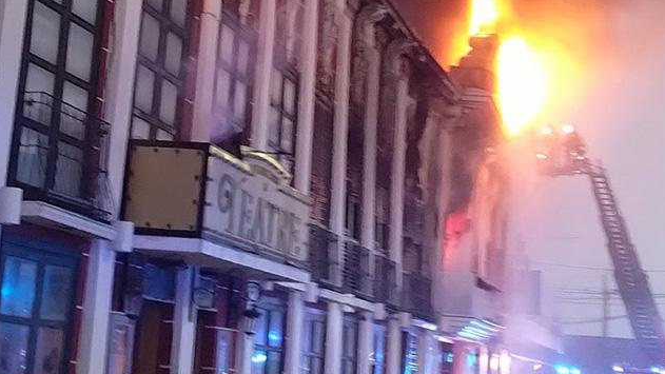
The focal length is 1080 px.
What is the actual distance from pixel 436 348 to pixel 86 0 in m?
20.9

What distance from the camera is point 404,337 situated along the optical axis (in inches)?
1114

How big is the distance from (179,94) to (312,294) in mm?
5901

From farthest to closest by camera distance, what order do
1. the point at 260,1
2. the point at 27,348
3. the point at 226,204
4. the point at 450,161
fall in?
the point at 450,161
the point at 260,1
the point at 226,204
the point at 27,348

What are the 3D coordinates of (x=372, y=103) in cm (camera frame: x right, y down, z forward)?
(94, -198, 2583)

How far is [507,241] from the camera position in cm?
4325

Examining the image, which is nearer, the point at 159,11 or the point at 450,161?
the point at 159,11

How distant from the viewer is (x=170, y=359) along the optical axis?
15602 millimetres

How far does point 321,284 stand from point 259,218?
5.95 m

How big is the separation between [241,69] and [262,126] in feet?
3.76

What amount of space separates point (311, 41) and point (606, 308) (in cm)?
5803

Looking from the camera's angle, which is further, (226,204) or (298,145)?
(298,145)

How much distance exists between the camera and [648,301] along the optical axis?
48306mm

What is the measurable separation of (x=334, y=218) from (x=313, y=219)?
1.45m

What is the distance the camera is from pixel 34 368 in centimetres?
1239

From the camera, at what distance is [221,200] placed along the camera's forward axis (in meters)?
14.4

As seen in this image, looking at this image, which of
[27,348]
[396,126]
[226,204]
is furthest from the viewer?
[396,126]

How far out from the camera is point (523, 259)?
49.4 m

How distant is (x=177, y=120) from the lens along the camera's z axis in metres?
16.2

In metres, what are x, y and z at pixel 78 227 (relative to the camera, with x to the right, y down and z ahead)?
(-3.01, 0.48, 12.59)

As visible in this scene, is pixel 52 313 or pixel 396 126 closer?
pixel 52 313

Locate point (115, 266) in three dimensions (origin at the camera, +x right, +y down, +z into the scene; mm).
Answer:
(-2885, 1052, 14144)

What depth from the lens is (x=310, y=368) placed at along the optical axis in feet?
71.9
